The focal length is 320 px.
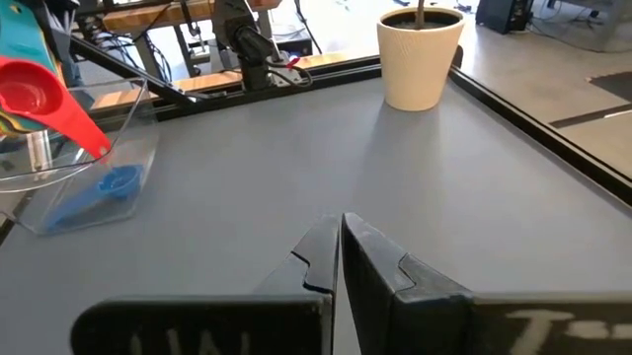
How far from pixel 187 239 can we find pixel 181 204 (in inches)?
2.55

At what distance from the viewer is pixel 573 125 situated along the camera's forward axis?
7.111ft

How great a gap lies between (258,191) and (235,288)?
14.1 cm

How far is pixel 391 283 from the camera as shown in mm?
63

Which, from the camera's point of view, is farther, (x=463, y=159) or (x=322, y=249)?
(x=463, y=159)

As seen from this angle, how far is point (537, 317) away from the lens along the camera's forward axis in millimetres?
36

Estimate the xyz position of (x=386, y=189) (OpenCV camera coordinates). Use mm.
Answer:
(90, 13, 406)

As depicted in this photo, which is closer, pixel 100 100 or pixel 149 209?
pixel 149 209

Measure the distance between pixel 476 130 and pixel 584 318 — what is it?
507mm

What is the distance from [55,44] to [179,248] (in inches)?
10.56

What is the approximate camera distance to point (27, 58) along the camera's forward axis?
32.3 cm

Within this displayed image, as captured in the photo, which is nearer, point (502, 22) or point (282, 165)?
point (282, 165)

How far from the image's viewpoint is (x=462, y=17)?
1.637 feet

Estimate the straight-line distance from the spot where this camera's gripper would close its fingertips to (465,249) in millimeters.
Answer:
266

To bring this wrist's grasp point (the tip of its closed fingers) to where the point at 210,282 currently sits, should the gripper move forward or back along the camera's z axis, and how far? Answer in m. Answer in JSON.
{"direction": "forward", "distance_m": 0.217}

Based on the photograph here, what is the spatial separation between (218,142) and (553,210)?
46.6cm

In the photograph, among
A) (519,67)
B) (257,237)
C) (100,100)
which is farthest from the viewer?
(519,67)

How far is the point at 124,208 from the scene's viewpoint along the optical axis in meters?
0.42

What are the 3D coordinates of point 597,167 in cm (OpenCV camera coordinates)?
(33.9, -1.5, 38.3)

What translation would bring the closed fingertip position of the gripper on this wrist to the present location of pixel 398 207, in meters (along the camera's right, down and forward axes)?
(0.088, 0.014, 0.271)

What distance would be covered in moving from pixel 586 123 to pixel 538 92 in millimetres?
505

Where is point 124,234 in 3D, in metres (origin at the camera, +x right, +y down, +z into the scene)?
(-0.229, 0.066, 0.389)

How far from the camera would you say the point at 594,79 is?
2.63m

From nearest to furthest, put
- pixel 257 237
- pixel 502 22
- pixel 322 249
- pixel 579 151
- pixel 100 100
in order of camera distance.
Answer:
pixel 322 249 → pixel 257 237 → pixel 579 151 → pixel 100 100 → pixel 502 22

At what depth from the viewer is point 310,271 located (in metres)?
0.07

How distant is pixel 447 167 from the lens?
0.43 m

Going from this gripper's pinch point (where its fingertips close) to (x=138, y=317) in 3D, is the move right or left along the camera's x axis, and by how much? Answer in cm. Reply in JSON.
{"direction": "left", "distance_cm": 3.0}
